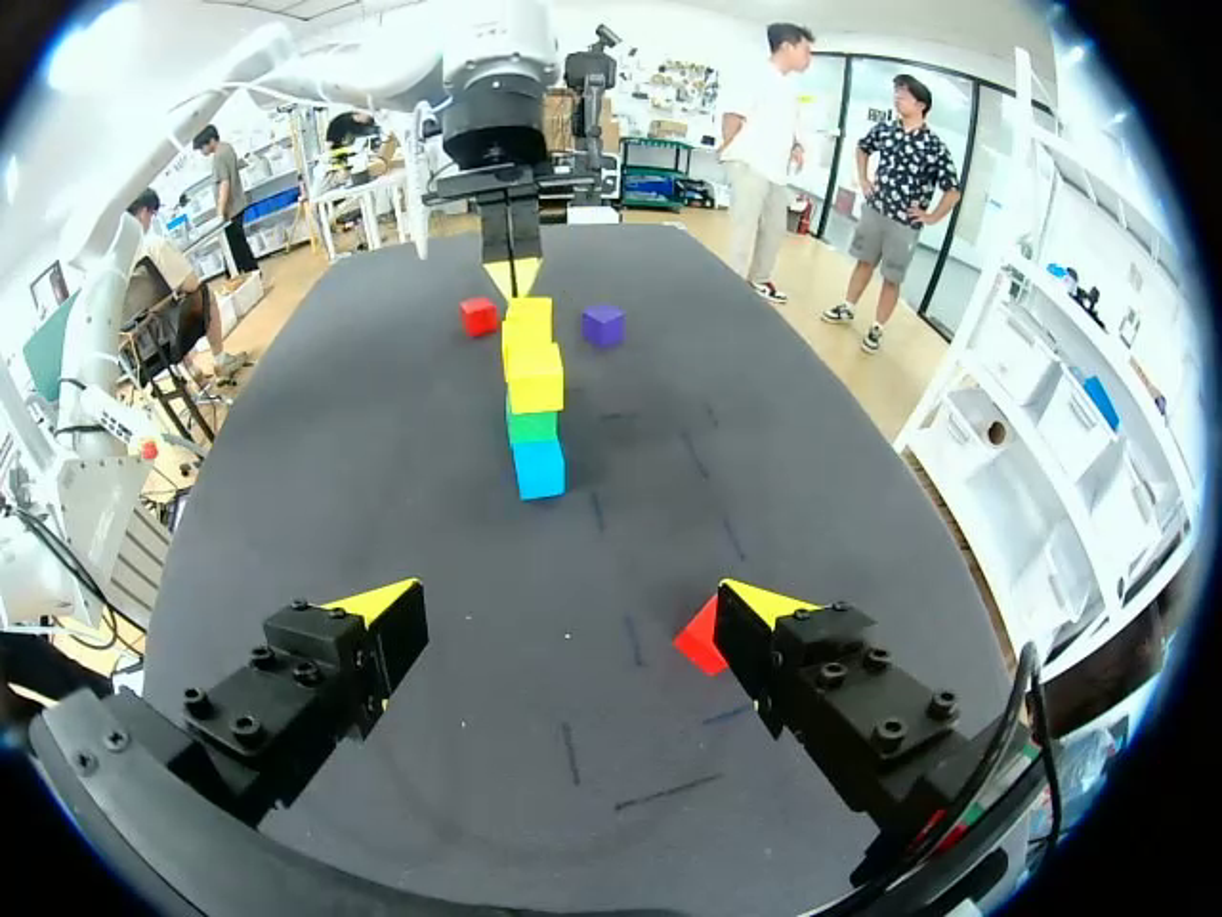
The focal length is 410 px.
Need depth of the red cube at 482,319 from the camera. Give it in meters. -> 0.397 meters
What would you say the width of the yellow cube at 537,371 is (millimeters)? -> 31 millimeters
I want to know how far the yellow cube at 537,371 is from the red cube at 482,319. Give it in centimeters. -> 21.7 centimeters
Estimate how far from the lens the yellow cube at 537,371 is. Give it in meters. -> 0.218 meters
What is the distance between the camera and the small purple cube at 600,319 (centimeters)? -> 37.6 centimeters
